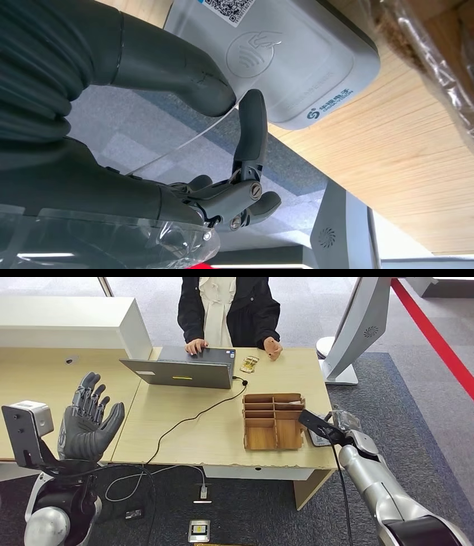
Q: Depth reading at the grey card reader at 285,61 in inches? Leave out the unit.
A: 5.7
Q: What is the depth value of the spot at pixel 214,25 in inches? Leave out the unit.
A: 5.4
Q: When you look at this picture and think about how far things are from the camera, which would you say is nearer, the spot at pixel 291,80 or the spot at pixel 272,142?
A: spot at pixel 291,80
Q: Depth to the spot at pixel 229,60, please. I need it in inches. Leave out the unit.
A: 6.0
